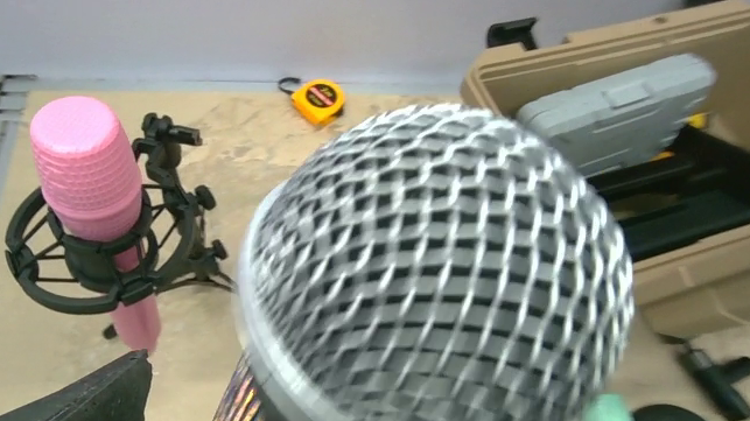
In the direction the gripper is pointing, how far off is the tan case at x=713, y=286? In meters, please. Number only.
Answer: 0.105
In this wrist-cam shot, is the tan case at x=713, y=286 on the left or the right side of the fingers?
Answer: right
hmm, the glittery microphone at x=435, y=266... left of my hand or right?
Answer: right
